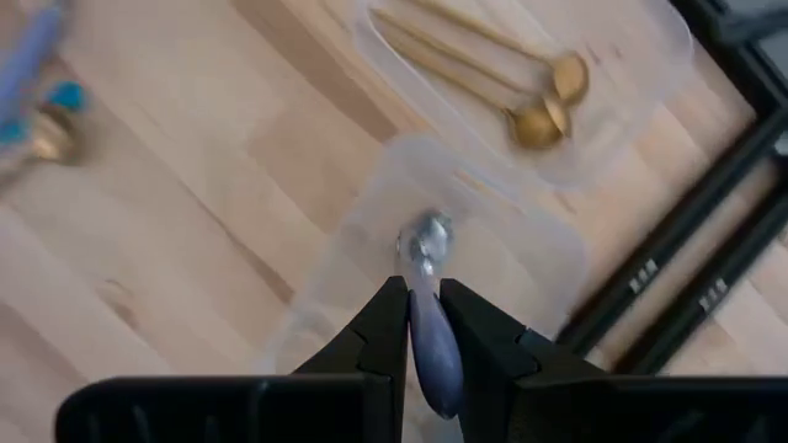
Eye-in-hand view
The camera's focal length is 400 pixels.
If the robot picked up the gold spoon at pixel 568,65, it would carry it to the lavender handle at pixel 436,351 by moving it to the left in the frame.
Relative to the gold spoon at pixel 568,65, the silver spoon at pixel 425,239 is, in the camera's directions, 111 millimeters left, 133 millimeters down and 11 millimeters back.
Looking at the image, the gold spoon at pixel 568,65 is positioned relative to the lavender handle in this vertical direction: up.
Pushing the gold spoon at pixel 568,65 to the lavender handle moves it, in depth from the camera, closer
